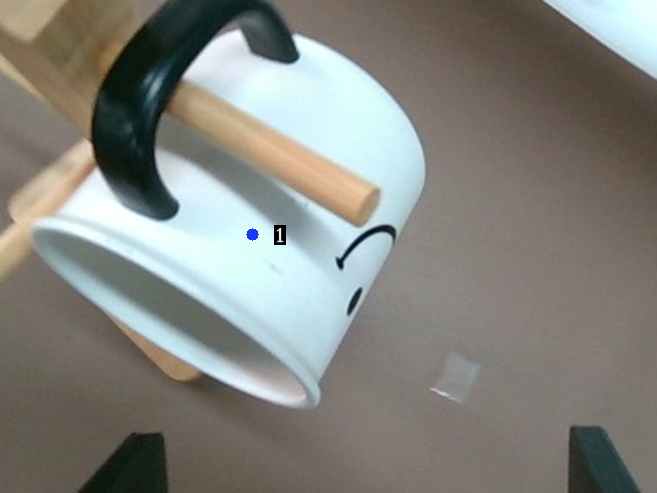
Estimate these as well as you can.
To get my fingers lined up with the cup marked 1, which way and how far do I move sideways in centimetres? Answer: 3.0 cm left.
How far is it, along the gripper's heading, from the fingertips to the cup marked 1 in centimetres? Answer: Around 0.9 cm.
